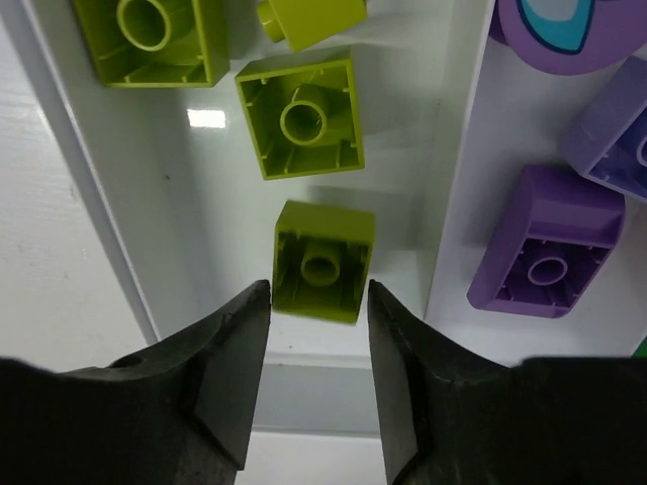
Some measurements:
**Question:** Sweeping your gaze from the left side of the picture, which of the green curved brick at pixel [325, 241] or the purple brick at pixel [558, 231] would you notice later?
**Answer:** The purple brick

**Question:** To slide the purple brick at pixel [558, 231] until it touches the green curved brick at pixel [325, 241], which way, left or right, must the purple brick at pixel [558, 231] be pushed as seen in the image?
**Answer:** Left

